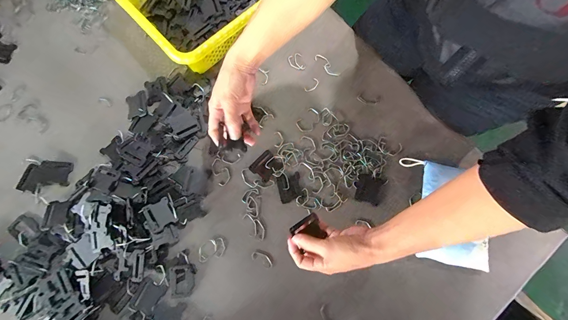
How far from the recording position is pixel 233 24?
481 mm

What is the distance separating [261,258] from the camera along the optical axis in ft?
1.539

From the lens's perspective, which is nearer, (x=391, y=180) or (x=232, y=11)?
(x=391, y=180)

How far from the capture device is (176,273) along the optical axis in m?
0.459

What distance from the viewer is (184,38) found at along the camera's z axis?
554mm

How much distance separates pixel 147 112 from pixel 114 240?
0.765 feet

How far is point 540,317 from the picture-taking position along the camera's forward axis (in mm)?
622

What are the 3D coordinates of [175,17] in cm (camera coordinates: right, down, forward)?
(-22.2, -29.1, 56.0)

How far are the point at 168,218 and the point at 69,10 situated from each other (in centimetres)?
49.9

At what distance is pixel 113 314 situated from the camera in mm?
444

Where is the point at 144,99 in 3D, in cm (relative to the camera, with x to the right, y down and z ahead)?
(-27.1, -11.8, 53.1)

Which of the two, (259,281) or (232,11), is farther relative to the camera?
(232,11)

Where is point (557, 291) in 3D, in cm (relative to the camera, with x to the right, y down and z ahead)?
(109.9, 52.9, 110.1)

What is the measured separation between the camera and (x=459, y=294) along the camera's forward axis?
46.5cm

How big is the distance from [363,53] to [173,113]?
1.299 ft

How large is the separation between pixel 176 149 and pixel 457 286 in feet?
1.805

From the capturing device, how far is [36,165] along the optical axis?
0.498 meters

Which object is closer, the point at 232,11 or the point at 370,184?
the point at 370,184

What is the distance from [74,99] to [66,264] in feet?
1.007

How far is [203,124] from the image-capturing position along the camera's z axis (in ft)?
1.702

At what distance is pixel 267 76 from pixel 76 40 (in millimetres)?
400
